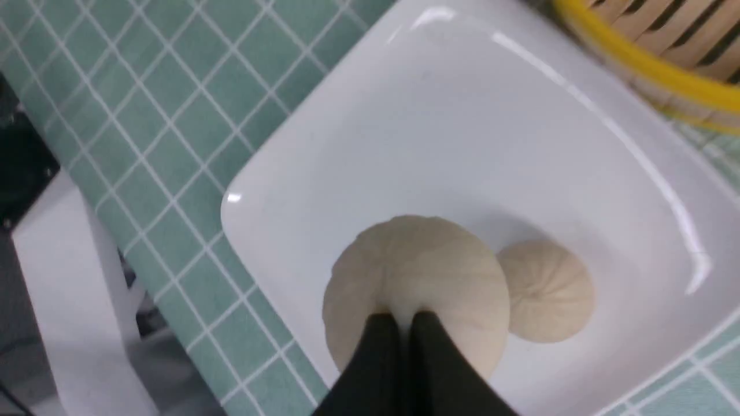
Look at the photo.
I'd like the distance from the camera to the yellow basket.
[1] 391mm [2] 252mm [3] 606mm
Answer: [2]
